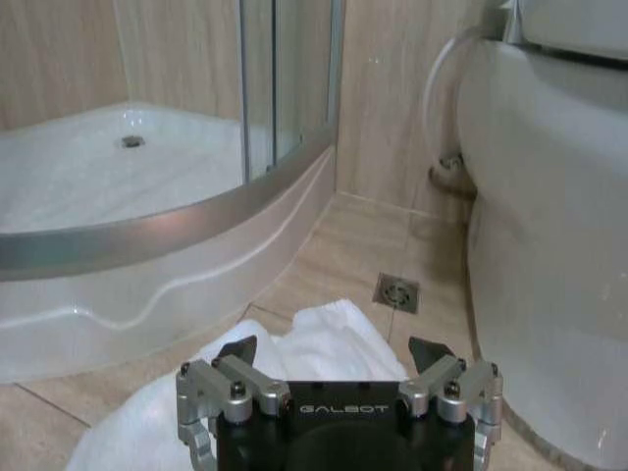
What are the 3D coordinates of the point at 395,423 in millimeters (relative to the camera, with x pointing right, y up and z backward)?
(29, -51, -118)

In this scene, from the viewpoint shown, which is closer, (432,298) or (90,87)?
(432,298)

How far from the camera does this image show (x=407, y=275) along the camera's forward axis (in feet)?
2.545

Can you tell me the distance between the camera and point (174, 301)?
55.4cm

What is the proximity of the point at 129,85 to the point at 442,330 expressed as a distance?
3.895 ft

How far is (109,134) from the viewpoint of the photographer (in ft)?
3.474

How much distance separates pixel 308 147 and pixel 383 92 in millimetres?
231

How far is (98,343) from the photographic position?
49.8 cm

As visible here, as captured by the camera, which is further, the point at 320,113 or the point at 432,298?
the point at 320,113

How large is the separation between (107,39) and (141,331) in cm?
93.3

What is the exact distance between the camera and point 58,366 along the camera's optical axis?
48.9 cm

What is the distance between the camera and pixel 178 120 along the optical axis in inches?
43.59

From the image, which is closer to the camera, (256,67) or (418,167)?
(256,67)

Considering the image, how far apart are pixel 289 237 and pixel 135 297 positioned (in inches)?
13.63

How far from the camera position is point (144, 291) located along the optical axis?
522 mm

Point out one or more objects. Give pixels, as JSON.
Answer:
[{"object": "towel", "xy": [325, 343]}]

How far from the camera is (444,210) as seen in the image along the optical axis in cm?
90.5

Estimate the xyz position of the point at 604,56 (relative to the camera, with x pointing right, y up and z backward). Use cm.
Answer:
(25.6, 12.3, -28.5)
